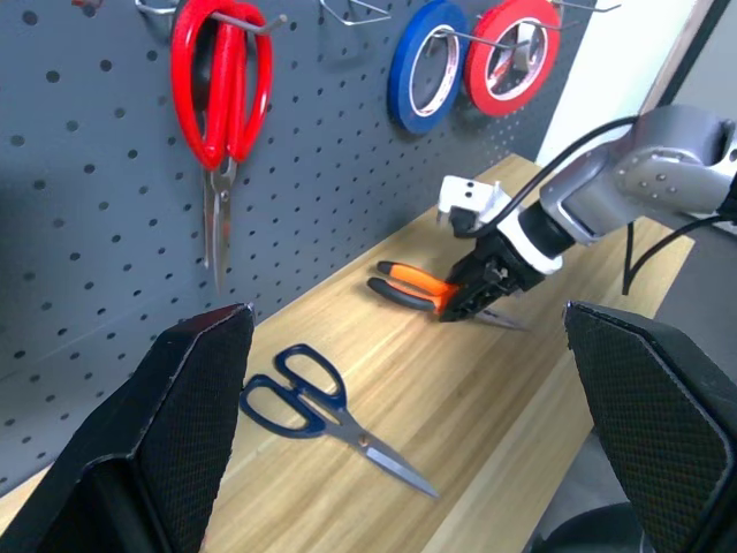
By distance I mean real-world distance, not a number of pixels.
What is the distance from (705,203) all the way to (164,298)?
0.387 metres

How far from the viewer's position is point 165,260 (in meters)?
0.329

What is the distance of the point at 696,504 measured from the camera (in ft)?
0.206

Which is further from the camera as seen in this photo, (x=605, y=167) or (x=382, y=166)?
(x=382, y=166)

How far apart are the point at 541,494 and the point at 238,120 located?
13.43 inches

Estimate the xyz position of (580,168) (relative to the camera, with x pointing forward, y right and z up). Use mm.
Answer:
(334, 159, 82)

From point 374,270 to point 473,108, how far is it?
24.2cm

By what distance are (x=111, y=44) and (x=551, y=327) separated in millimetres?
426

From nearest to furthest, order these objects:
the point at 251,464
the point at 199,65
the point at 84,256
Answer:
the point at 199,65
the point at 84,256
the point at 251,464

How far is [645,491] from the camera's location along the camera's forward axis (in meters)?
0.074

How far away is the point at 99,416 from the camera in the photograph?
0.063 m

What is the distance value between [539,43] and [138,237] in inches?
17.72

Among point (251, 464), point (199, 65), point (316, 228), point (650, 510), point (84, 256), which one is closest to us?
point (650, 510)

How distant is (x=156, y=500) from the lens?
62 millimetres

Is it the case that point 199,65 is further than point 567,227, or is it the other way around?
point 567,227

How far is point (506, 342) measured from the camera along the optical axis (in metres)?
0.439

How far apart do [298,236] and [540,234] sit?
0.222 metres

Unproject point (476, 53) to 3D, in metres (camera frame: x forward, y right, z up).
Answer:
(0.427, 0.103, 0.215)

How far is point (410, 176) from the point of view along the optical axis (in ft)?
1.737

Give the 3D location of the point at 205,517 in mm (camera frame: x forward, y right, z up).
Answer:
(76, -28, -41)

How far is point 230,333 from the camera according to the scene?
0.090 meters

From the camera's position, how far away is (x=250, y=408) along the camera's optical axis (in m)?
0.363

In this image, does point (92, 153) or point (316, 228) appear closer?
point (92, 153)
